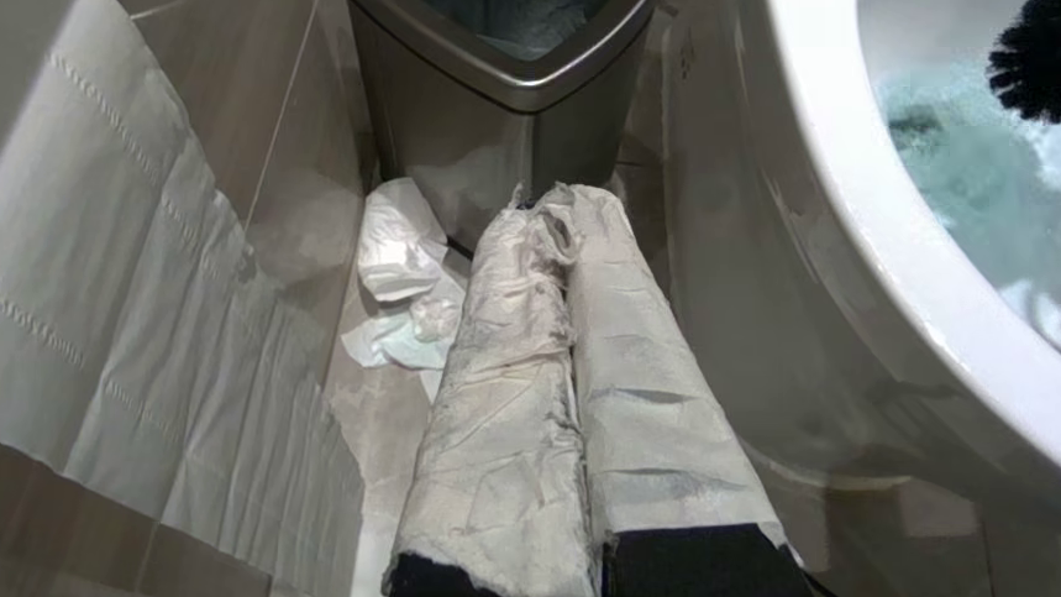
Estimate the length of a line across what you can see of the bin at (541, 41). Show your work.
Actual span ≈ 24.8 cm
Edges: (363, 78), (649, 19)
Span in pixels = √((649 − 363)² + (78 − 19)²) = 292 px
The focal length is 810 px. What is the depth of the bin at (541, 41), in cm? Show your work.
Distance = focal length × actual span ÷ span in pixels = 810 × 24.8 ÷ 292 = 68.8 cm
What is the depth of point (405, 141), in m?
0.761
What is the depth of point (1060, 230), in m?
0.559
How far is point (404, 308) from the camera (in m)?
0.809
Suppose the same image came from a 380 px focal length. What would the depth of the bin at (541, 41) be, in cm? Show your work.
Distance = focal length × actual span ÷ span in pixels = 380 × 24.8 ÷ 292 = 32.3 cm
